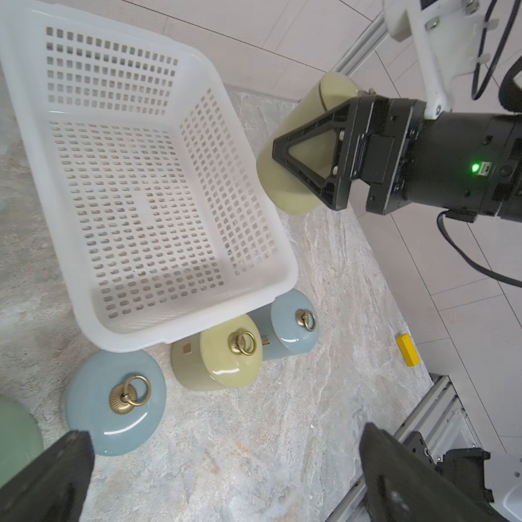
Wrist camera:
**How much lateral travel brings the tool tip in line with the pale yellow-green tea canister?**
Around 54 mm right.

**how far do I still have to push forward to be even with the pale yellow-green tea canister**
Approx. 226 mm.

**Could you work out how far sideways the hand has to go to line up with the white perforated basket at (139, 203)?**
Probably 121 mm left.

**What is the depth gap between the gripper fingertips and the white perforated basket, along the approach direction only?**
Around 330 mm forward.

